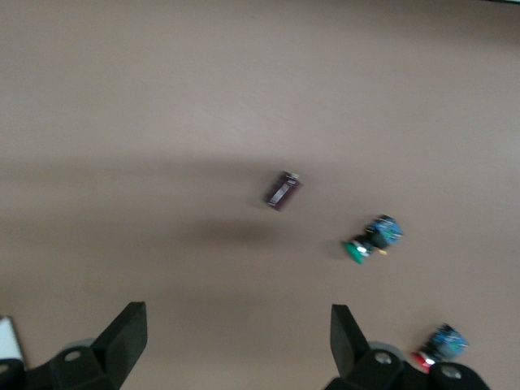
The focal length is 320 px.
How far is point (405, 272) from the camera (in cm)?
48.8
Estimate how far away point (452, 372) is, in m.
0.094
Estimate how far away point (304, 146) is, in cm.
44.7
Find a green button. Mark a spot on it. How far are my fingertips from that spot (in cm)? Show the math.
Where the fingertips would meet: at (241, 310), depth ≈ 16.4 cm
Green button: at (370, 241), depth ≈ 45.3 cm
Ahead = object depth - fingertip depth = 45.3 - 16.4 = 28.9 cm
Right of the fingertips ≈ 16.7 cm
Down from the fingertips ≈ 0.6 cm
Distance = √(ahead² + right² + down²) = √(28.9² + 16.7² + 0.6²) = 33.4 cm
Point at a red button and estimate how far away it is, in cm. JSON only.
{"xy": [439, 348], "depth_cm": 48.8}
